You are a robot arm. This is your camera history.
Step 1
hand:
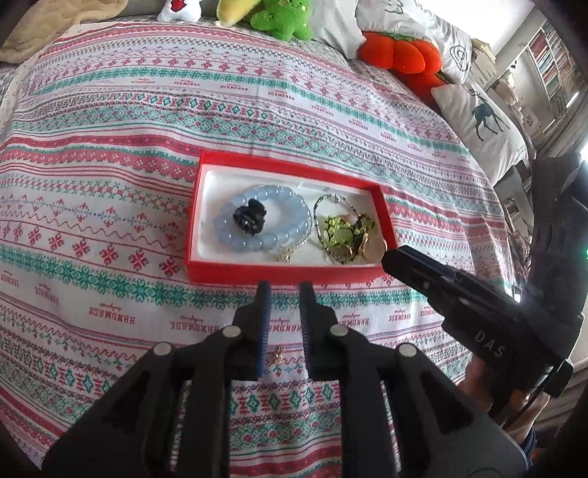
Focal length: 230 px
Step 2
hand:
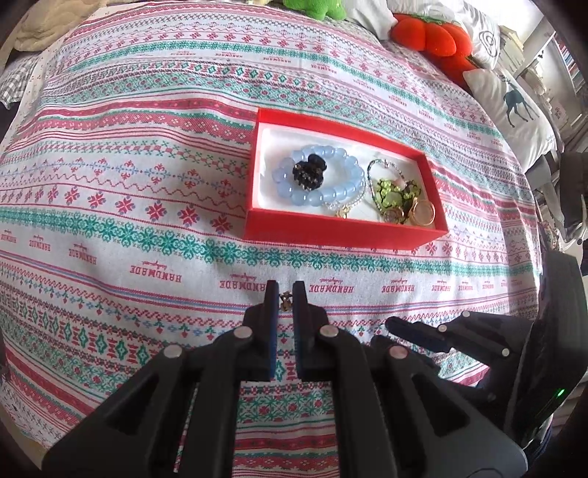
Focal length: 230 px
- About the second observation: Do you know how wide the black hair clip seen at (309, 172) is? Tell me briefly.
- Probably around 26 millimetres.
